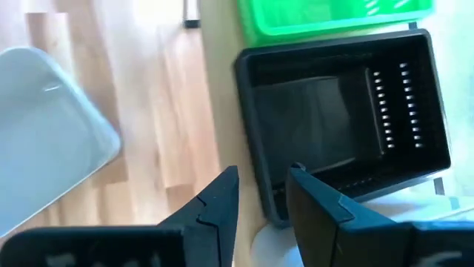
Would you say the black basket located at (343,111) is left or right of the gripper?
Right
How far must the jaws travel forward to reach the level of the black basket?
15.4 cm
